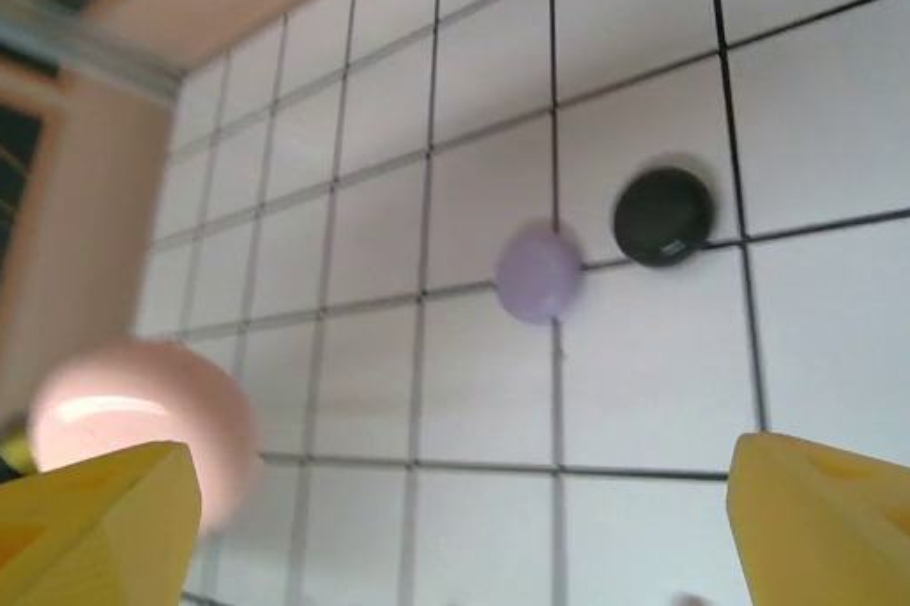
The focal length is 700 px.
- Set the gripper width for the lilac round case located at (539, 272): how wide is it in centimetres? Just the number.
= 4.6
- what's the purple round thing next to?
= It's next to a black round object, which is to its right in the view.
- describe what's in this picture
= A close-up, slightly blurry view between two yellow gripper fingers shows a black and a lilac round object on a white gridded surface, with a larger pink rounded object at the left.
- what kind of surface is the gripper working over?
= It's a white surface marked with a grid of dark lines.
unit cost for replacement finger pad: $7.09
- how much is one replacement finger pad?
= One replacement finger pad costs $7.09.
